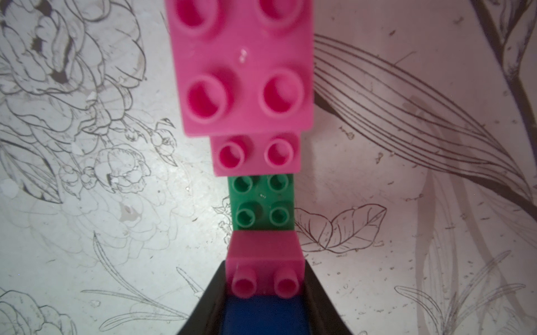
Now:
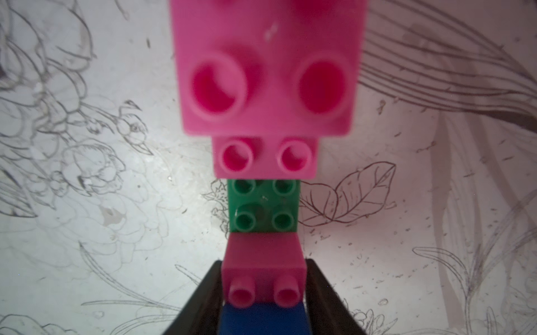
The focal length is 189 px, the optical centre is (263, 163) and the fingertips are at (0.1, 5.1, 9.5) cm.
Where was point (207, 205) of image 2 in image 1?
[216, 217]
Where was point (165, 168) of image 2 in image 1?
[185, 180]
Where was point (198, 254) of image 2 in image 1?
[199, 260]
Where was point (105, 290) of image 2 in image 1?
[107, 281]
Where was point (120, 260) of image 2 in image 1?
[127, 255]
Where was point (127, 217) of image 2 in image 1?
[142, 217]
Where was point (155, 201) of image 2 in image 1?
[171, 206]
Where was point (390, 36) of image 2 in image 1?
[392, 103]
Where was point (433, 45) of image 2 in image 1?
[427, 115]
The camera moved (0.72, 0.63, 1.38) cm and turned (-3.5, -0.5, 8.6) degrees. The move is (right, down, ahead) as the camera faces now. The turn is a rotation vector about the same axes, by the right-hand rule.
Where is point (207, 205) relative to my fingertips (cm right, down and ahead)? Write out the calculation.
Same point in image 1: (216, 217)
Lens distortion: small
Corrected for the turn = (216, 217) rotated by (3.5, 0.5, -8.6) degrees = (226, 211)
Parallax in x = 226 - 207 = 19 px
Pixels from centre = 226 - 263 = -37 px
Depth = (focal length * move right - pixels from centre * move ahead) / parallax = (189 * 0.72 - (-37) * 1.38) / 19 = (136.08 - (-51.06)) / 19 = 187.14 / 19 = 9.8 cm
Right of the camera: about -2.9 cm
Down from the camera: about 2.0 cm
From the fingertips = (right, down, depth) - fingertips = (-2.9, 2.0, 9.8) - (0.1, 5.1, 9.5) = (-3.0, -3.1, 0.3) cm
If I closed now, would that point be between the fingertips? no
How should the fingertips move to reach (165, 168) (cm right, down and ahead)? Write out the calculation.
Same point in image 1: (185, 180)
Lens distortion: small
Corrected for the turn = (185, 180) rotated by (3.5, 0.5, -8.6) degrees = (190, 180)
Parallax in x = 190 - 165 = 25 px
Pixels from centre = 190 - 263 = -73 px
Depth = (focal length * move right - pixels from centre * move ahead) / parallax = (189 * 0.72 - (-73) * 1.38) / 25 = (136.08 - (-100.74)) / 25 = 236.82 / 25 = 9.5 cm
Right of the camera = (x - centre x) * depth / focal length = (165 - 263) * 9.5 / 189 = -4.9 cm
Down from the camera = (y - centre y) * depth / focal length = (168 - 163) * 9.5 / 189 = 0.3 cm
From the fingertips = (right, down, depth) - fingertips = (-4.9, 0.3, 9.5) - (0.1, 5.1, 9.5) = (-5.0, -4.8, 0.0) cm
If I closed now, would that point be between the fingertips? no
